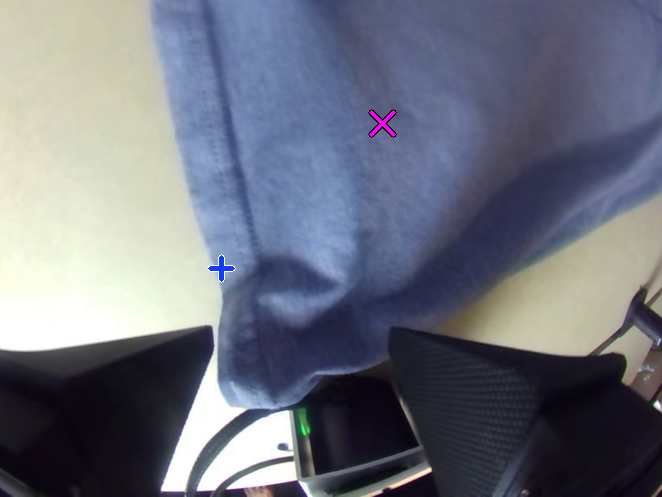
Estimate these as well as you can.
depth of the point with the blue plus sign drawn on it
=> 4.9in.
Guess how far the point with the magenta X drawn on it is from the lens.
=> 4.3in.
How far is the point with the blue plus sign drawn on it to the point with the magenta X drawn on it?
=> 3.4in.
